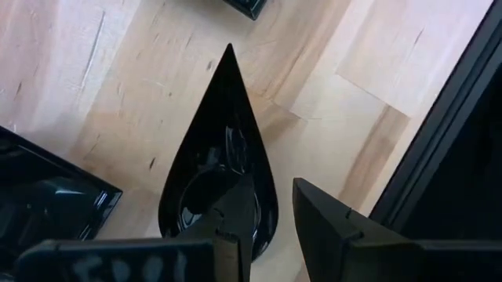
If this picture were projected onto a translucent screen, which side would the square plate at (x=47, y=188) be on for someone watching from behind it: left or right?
right
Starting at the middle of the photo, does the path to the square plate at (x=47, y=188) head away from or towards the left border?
towards
